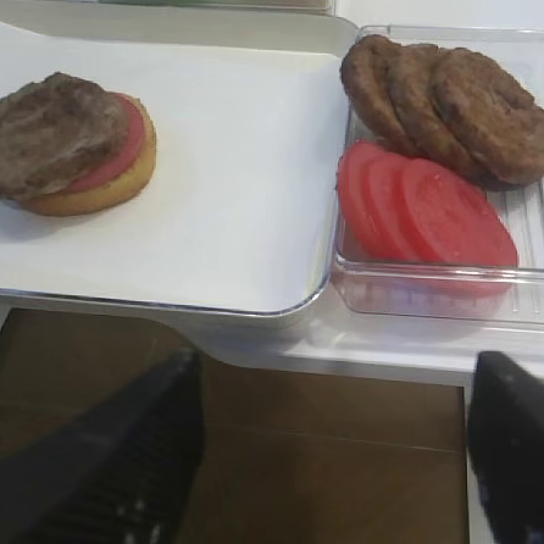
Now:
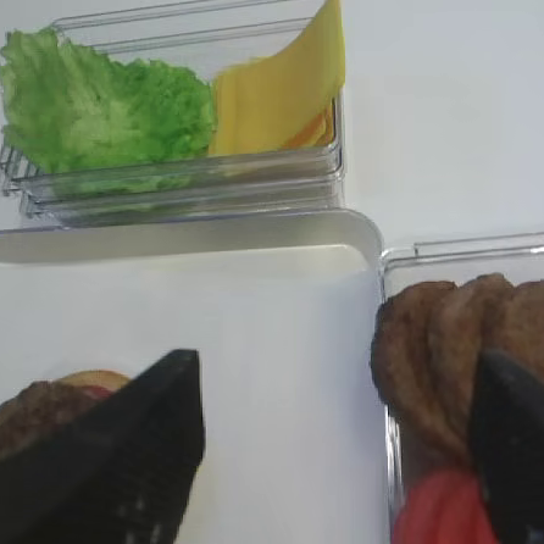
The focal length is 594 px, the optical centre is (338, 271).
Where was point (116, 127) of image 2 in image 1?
out of view
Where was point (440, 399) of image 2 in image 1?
[391, 95]
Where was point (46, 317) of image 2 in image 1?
[68, 70]
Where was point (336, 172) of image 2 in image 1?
out of view
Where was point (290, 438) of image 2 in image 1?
[263, 161]
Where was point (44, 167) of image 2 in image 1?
out of view
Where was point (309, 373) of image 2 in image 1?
[285, 125]
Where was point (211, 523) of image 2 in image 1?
[186, 204]
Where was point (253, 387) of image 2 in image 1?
[237, 128]
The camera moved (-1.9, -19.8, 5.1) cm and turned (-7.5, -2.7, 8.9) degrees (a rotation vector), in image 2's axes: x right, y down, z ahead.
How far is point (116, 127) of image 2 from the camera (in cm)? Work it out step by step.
Same point in image 1: out of view, so can't triangulate
Depth by eye ≈ 38.5 cm
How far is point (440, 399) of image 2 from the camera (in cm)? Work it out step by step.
Same point in image 1: (391, 95)
Lens distortion: small
Without the rotation = (391, 95) rotated by (7.5, 2.7, -8.9) degrees = (387, -3)
Parallax in y = -3 − 399 = -402 px
Pixels from centre = -3 − 271 = -274 px
Depth = (focal length × move down − pixels from centre × move ahead) / parallax = (594 × (-19.8) − (-274) × 5.1) / (-402) = (-11761.2 − (-1397.4)) / (-402) = -10363.8 / (-402) = 25.8 cm
